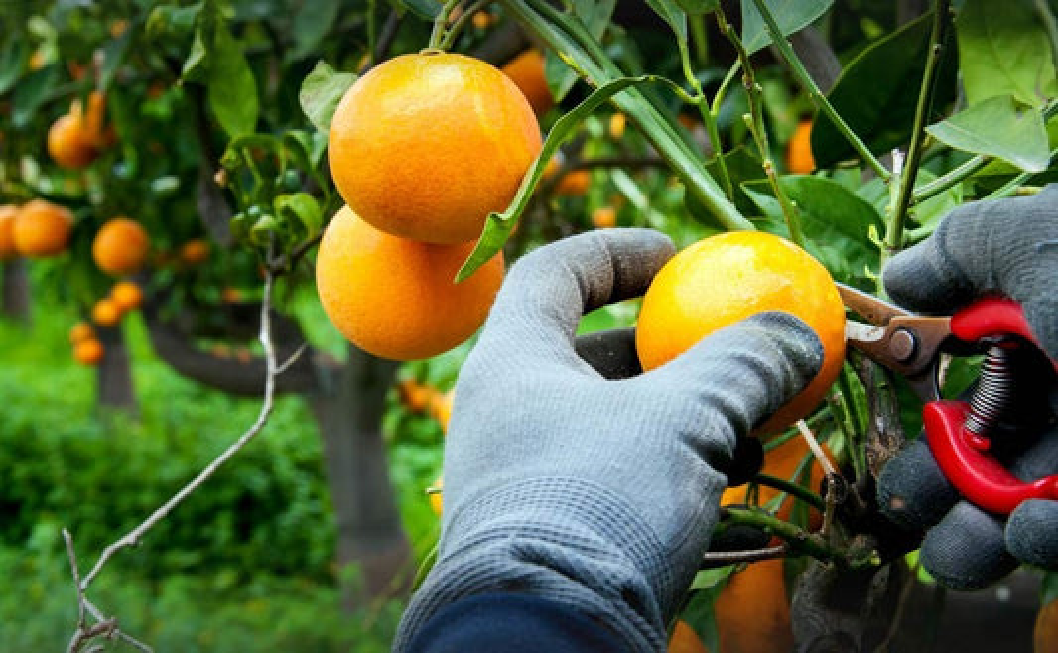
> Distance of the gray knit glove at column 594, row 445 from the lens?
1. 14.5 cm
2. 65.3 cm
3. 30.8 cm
2. 65.3 cm
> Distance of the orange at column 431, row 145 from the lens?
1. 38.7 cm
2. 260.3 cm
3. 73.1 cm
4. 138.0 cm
3. 73.1 cm
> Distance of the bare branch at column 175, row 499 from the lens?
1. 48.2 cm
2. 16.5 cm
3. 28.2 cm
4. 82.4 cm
4. 82.4 cm
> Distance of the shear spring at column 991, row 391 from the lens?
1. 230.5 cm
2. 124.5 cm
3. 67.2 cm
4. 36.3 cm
3. 67.2 cm
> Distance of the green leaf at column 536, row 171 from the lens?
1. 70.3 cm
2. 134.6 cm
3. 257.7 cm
1. 70.3 cm
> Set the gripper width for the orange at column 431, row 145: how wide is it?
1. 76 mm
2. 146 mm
1. 76 mm
